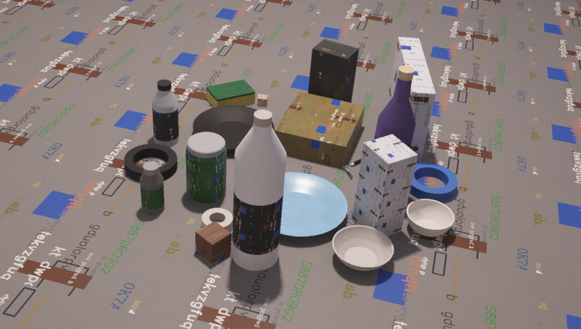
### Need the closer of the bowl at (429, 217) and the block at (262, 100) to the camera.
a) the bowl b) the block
a) the bowl

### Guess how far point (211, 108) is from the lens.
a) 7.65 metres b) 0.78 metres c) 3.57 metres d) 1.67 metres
d) 1.67 metres

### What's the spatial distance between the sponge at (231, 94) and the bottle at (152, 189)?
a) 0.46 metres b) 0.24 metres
a) 0.46 metres

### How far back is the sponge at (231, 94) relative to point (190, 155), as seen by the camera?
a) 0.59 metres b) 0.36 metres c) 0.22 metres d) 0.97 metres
b) 0.36 metres

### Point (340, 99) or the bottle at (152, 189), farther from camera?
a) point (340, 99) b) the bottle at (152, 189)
a) point (340, 99)

